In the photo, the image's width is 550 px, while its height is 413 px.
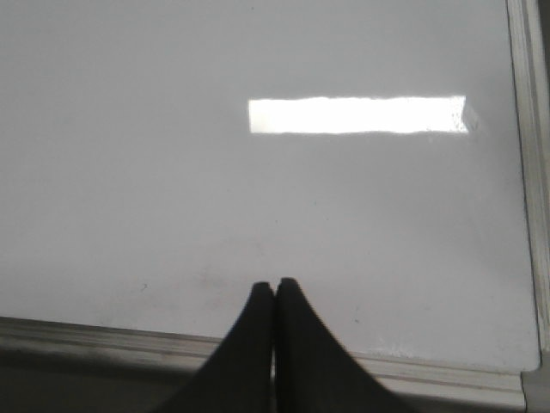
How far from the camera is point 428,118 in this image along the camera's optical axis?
26.6cm

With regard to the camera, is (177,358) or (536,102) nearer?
(177,358)

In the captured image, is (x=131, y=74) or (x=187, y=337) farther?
(x=131, y=74)

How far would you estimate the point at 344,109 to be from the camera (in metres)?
0.28

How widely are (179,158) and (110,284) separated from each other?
8.9 centimetres

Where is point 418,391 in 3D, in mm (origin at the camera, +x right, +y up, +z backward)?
(73, -101, -221)

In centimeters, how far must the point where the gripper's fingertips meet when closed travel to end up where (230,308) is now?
13.7

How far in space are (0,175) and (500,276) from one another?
1.058 feet

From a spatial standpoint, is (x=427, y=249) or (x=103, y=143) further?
(x=103, y=143)

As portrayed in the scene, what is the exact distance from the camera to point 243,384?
0.223 ft

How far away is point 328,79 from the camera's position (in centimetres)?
28.3

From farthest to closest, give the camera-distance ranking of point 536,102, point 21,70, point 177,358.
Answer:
point 21,70 > point 536,102 > point 177,358

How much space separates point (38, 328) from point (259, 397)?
243 millimetres

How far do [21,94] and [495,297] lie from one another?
0.34 meters

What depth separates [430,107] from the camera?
0.880 feet

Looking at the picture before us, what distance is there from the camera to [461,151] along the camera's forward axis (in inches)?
10.14

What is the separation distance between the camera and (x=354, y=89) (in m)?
0.28

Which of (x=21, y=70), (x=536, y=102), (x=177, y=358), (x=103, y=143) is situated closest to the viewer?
(x=177, y=358)

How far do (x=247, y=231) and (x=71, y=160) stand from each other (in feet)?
0.43

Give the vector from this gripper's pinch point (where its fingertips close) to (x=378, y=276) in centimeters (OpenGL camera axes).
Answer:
(5.7, -1.3, -12.5)

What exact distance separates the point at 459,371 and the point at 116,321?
7.65 inches

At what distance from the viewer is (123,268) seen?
0.26 meters

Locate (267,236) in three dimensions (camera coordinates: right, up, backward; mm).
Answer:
(-7, -24, -256)

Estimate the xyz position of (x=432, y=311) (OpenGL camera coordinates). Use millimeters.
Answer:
(85, -62, -233)

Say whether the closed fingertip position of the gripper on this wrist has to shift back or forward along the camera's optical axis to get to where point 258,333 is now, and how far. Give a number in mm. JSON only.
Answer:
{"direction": "back", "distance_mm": 32}

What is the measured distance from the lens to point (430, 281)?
0.780ft

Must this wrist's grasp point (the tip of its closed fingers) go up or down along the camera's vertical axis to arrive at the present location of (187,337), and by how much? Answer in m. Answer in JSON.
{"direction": "down", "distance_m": 0.049}
